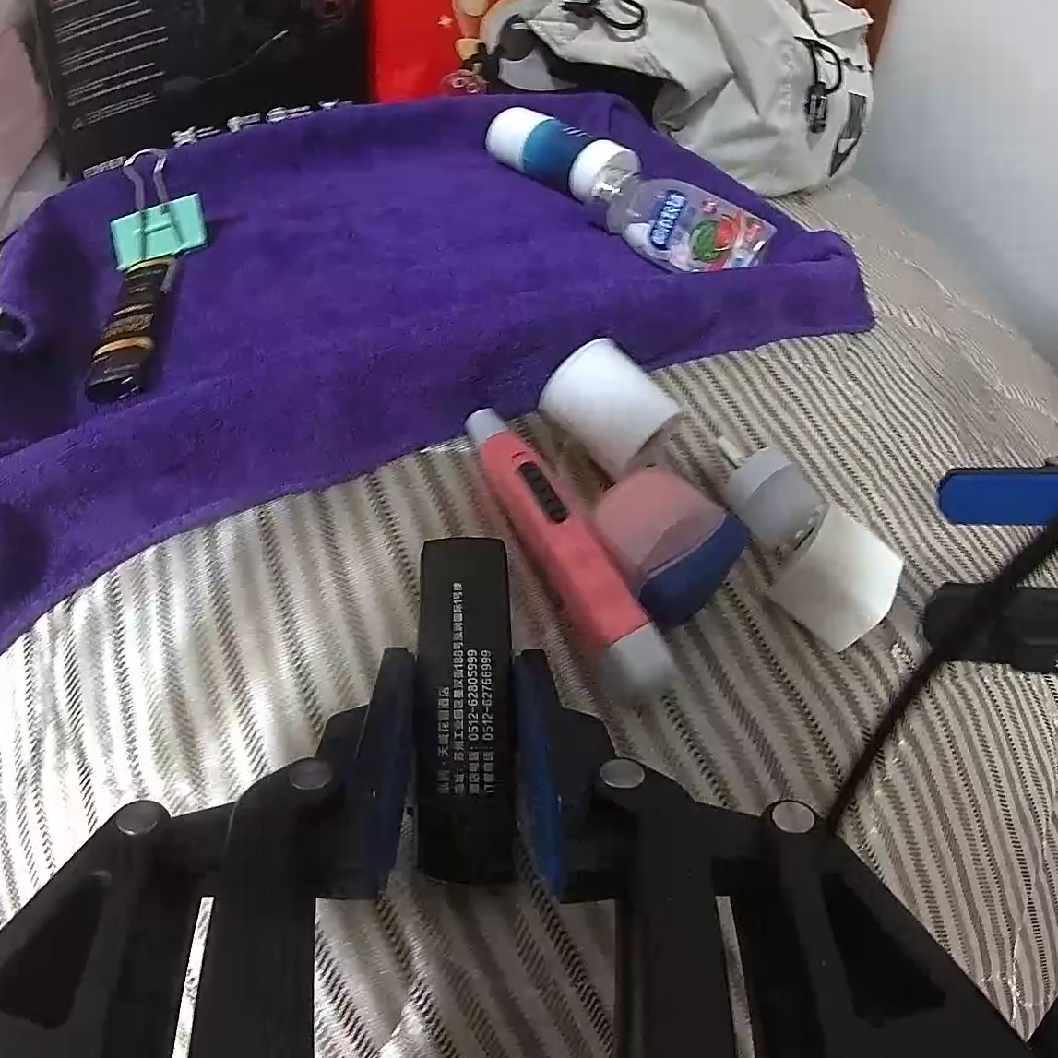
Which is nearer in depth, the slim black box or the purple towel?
slim black box
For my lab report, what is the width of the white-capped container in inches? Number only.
1.4
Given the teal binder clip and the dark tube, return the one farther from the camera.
teal binder clip
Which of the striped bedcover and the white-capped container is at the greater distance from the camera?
white-capped container
